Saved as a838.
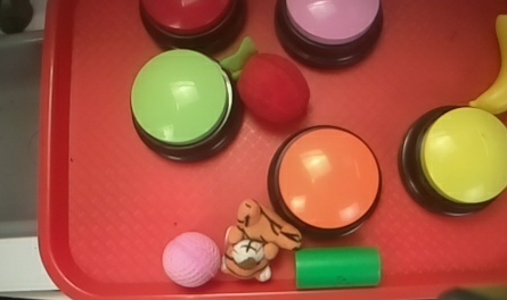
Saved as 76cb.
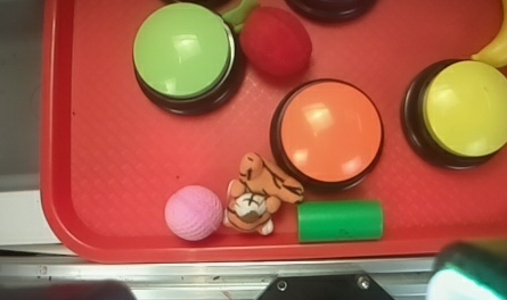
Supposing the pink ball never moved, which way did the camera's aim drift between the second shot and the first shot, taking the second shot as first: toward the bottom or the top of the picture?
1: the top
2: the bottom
1: the top

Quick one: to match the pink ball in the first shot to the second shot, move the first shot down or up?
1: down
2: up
2: up

